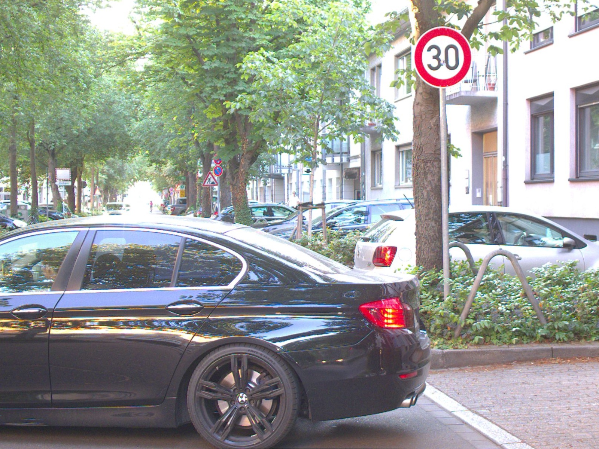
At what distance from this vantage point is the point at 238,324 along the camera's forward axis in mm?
7678

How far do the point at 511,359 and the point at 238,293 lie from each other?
4.65m

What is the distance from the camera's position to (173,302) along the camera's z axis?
7780 mm

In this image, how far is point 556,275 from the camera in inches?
548

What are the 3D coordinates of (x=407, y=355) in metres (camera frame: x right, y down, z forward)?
(0.65, 0.78, 7.67)

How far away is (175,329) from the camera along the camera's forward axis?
7.72 metres

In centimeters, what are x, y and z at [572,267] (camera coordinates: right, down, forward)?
(301, 47, 1415)

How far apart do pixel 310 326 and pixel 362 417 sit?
620 mm

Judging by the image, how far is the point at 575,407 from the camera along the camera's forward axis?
31.5ft

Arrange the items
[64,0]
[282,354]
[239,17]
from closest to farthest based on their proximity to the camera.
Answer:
1. [282,354]
2. [64,0]
3. [239,17]

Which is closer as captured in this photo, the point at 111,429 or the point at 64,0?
the point at 111,429

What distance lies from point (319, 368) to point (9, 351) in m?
1.93

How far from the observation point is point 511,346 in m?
12.0

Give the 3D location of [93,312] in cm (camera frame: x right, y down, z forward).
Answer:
(-125, 53, 779)

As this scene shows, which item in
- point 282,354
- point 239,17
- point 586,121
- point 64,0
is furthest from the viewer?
point 239,17

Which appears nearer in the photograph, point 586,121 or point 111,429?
point 111,429

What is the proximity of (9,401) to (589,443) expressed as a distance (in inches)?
144

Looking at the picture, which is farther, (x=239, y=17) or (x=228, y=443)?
(x=239, y=17)

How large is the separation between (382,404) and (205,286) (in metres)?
2.20

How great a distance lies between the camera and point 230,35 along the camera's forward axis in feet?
124

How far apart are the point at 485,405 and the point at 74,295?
11.6ft

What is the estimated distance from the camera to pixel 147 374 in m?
7.71

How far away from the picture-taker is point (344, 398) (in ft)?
24.9
